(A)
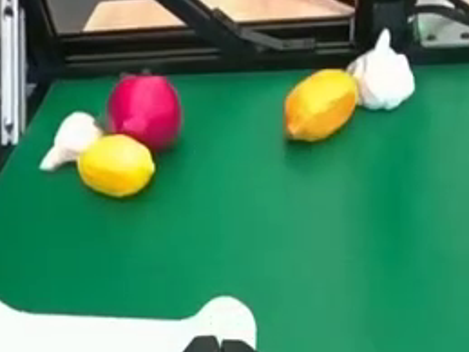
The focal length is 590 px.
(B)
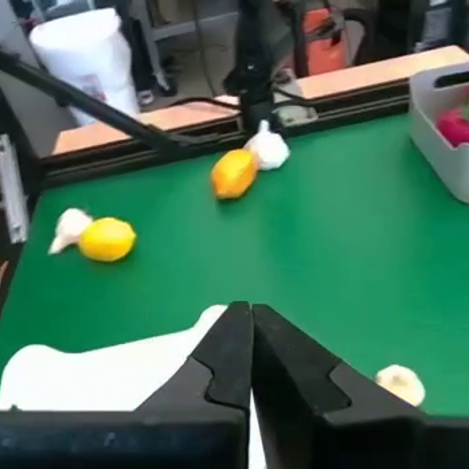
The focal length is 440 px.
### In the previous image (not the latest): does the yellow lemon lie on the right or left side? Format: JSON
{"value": "left"}

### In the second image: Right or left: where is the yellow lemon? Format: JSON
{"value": "left"}

